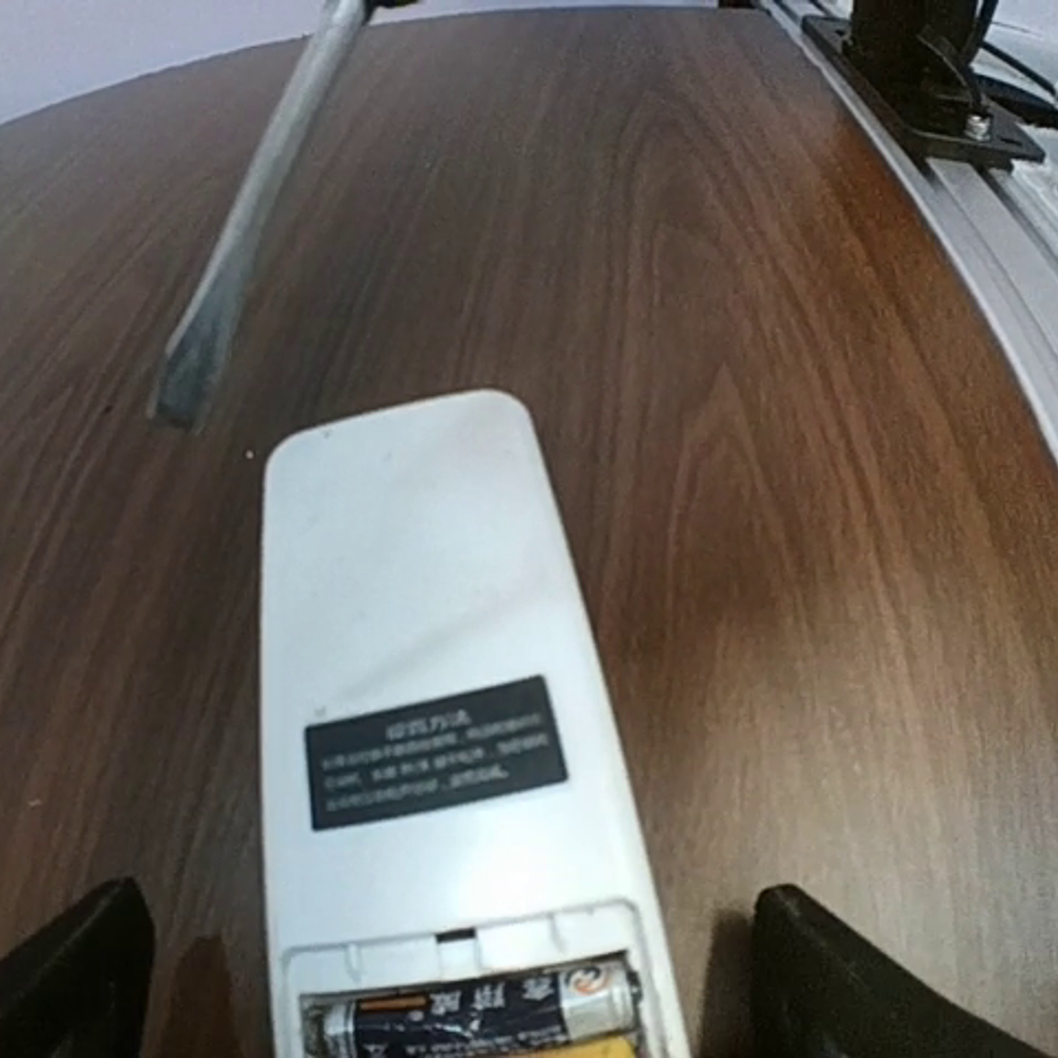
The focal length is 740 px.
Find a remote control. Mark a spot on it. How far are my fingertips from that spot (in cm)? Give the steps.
Where the fingertips would meet: at (449, 934), depth ~ 9.3 cm
Remote control: at (424, 640), depth ~ 11.4 cm
Forward = object depth - fingertip depth = 11.4 - 9.3 = 2.1 cm
Right of the fingertips ~ -0.4 cm
Down from the fingertips ~ -3.9 cm
Straight-line distance = sqrt(forward**2 + right**2 + down**2) = sqrt(2.1**2 + (-0.4)**2 + (-3.9)**2) = 4.4 cm
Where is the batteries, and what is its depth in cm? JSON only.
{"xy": [479, 1021], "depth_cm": 8.0}
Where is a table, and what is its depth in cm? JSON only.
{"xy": [776, 331], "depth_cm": 17.0}
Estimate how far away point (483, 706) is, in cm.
10.5
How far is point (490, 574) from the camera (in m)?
0.120
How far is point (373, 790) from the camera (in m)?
0.100
